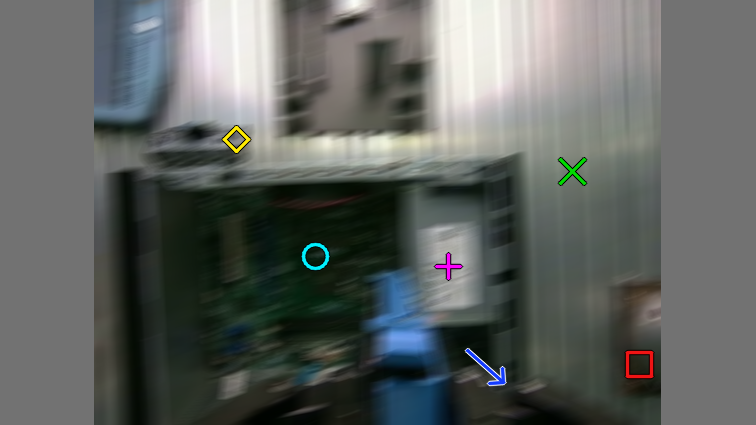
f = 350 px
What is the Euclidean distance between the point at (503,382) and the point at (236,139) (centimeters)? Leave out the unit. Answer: 34.7
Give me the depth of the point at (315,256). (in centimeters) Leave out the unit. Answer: 46.7
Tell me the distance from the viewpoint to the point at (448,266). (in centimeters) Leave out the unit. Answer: 32.8
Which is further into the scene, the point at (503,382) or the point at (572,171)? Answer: point at (572,171)
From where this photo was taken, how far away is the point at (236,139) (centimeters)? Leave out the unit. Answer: 35.2
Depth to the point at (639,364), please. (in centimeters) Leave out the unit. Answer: 47.2
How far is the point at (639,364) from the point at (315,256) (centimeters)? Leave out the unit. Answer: 46.4
